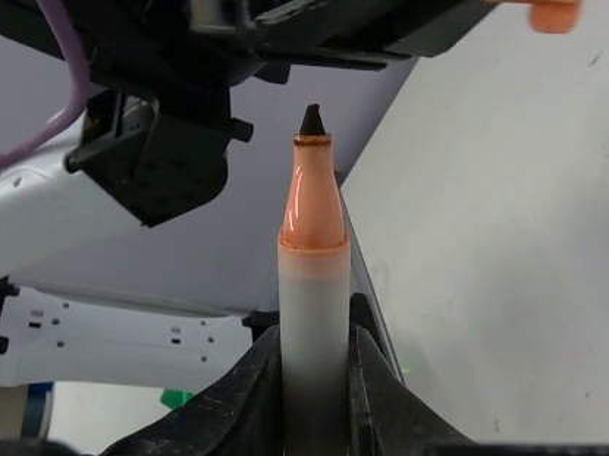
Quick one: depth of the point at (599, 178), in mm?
393 mm

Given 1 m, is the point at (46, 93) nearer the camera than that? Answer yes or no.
Yes

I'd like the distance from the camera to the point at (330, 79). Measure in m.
0.678 m

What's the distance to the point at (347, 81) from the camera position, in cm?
68.2 cm

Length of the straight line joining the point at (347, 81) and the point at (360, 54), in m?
0.521 m

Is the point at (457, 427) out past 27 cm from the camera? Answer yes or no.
Yes

